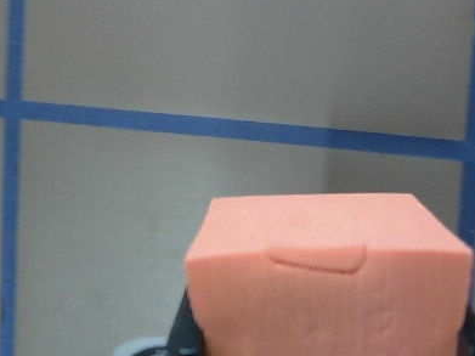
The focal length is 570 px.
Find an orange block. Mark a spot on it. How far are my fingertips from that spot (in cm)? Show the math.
Where the fingertips would meet: at (320, 307), depth ~ 15.9 cm
Orange block: at (327, 298), depth ~ 12.2 cm
Forward = object depth - fingertip depth = 12.2 - 15.9 = -3.7 cm
Right of the fingertips ~ -0.1 cm
Down from the fingertips ~ -1.1 cm
Straight-line distance = sqrt(forward**2 + right**2 + down**2) = sqrt((-3.7)**2 + (-0.1)**2 + (-1.1)**2) = 3.9 cm
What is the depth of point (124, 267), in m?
0.292
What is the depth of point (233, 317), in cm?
12.3
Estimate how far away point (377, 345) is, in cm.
12.3
